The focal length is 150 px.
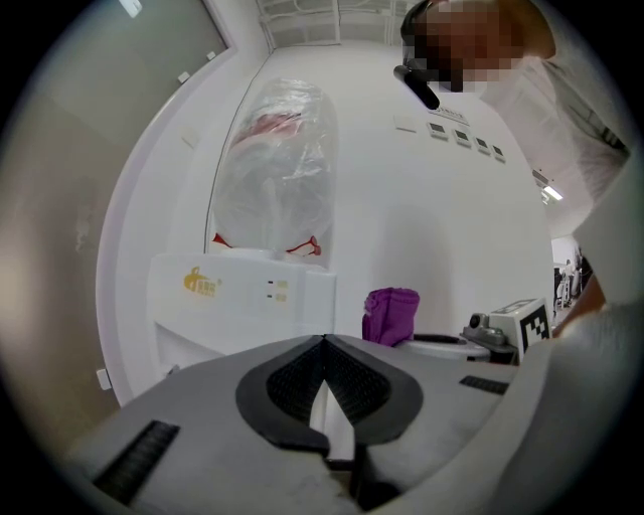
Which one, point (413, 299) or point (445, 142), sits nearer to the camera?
point (413, 299)

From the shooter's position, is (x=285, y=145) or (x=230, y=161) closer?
(x=285, y=145)

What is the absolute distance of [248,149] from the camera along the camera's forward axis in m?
0.201

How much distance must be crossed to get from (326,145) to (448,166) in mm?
537

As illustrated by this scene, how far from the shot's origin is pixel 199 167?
0.508 m

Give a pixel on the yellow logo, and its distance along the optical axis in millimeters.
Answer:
(201,284), 142 millimeters

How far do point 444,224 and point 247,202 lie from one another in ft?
1.778

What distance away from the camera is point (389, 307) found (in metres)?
0.135

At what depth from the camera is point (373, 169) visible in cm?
44.6

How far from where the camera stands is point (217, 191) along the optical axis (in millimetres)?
217

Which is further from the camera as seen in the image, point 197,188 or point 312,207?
point 197,188

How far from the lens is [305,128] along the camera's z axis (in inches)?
7.98

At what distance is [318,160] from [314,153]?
1.3cm

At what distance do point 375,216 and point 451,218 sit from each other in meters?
0.268

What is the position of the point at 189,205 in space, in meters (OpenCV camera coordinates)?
(-0.540, -0.213, 0.484)

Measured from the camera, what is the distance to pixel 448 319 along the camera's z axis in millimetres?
370

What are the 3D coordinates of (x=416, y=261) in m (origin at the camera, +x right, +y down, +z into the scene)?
(0.274, 0.009, 0.403)

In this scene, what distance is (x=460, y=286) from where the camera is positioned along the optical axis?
379 millimetres
